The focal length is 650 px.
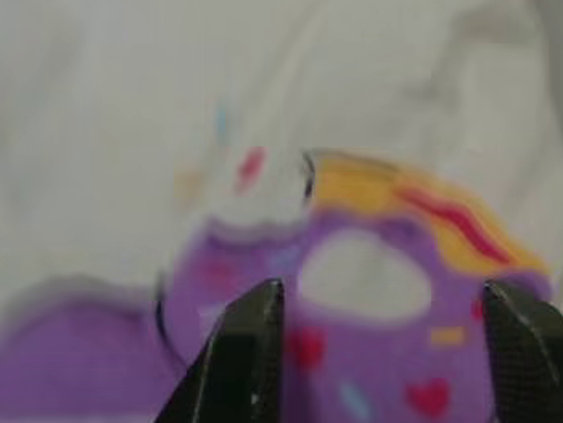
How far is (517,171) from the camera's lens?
154 mm

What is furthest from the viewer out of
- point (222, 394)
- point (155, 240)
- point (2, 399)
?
point (155, 240)

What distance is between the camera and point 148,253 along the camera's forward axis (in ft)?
0.451

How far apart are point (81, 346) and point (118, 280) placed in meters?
0.015

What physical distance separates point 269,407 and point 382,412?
0.128 feet

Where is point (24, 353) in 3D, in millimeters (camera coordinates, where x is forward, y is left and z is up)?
(119, 44, -25)

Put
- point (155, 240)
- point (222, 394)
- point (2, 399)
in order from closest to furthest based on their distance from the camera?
point (222, 394) → point (2, 399) → point (155, 240)

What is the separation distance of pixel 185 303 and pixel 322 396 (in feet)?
0.103

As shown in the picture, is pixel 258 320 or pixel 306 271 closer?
pixel 258 320

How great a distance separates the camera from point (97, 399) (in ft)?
0.383

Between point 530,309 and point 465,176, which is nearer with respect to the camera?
point 530,309

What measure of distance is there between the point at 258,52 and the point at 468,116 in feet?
0.201

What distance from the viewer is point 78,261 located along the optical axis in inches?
5.74

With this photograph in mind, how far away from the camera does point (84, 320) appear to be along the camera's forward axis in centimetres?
12.3

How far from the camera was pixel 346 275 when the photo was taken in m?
0.132

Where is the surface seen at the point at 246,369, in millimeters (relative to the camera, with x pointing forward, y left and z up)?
(84, 4, -20)

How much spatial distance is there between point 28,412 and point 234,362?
4.7cm

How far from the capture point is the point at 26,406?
113mm

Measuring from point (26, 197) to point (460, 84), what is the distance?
0.108 m

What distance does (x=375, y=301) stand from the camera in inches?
5.11

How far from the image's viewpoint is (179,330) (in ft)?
0.410

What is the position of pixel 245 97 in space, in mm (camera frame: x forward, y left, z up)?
(178, 9, 30)

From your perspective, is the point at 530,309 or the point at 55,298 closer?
the point at 530,309
